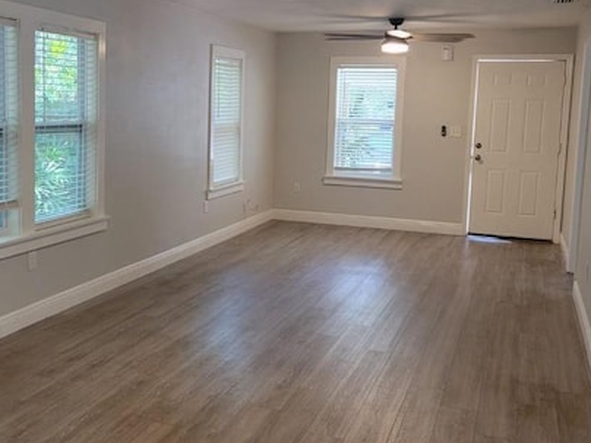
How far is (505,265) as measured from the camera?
656 cm

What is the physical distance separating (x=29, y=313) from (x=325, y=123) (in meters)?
4.85

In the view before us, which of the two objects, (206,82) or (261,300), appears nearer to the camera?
(261,300)

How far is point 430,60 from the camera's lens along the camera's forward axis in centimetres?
771

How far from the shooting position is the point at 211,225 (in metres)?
6.85

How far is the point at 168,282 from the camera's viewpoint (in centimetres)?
542

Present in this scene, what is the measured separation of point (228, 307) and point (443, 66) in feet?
14.0

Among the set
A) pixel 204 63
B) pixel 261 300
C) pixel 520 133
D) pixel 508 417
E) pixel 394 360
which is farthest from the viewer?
pixel 520 133

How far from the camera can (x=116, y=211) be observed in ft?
16.8

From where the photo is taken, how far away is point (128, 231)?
5320 mm

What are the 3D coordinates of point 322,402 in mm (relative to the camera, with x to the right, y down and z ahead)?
(129, 909, 3446)

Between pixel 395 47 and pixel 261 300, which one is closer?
pixel 261 300

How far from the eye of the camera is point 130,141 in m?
5.21

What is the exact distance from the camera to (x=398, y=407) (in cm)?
345

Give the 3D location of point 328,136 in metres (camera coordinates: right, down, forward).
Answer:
(0.40, -1.05, 8.25)

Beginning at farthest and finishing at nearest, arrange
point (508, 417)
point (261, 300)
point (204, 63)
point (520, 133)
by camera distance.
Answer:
point (520, 133)
point (204, 63)
point (261, 300)
point (508, 417)

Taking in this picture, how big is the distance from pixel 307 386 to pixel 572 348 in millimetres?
1831

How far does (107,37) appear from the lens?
475 cm

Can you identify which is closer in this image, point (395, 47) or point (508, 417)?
point (508, 417)

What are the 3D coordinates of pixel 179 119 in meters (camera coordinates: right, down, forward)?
(-1.06, -0.93, 5.93)

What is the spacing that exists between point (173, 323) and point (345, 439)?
5.72ft

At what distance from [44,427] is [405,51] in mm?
5358

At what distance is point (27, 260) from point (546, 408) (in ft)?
10.3
